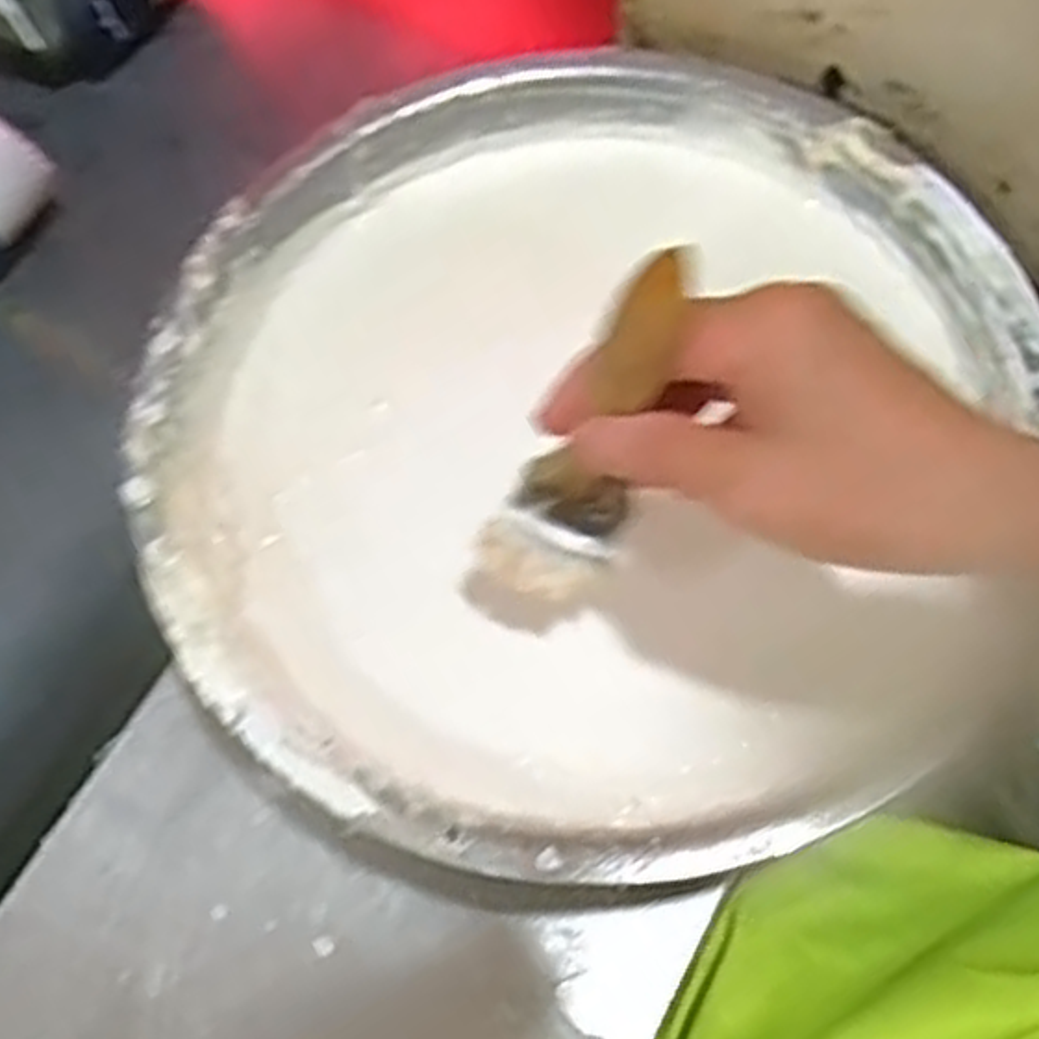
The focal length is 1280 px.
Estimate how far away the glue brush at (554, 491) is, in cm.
38.0
